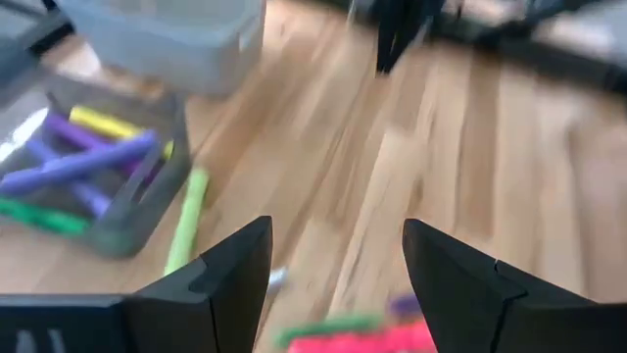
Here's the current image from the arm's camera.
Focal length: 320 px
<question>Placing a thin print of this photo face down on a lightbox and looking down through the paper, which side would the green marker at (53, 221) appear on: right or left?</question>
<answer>right</answer>
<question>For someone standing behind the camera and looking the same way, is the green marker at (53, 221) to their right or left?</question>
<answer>left</answer>
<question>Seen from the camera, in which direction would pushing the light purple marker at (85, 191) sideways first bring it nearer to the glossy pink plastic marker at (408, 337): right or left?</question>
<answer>right</answer>
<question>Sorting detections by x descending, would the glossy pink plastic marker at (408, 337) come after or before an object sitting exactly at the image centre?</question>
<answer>before</answer>
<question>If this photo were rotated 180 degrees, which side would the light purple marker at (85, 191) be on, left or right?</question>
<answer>right</answer>
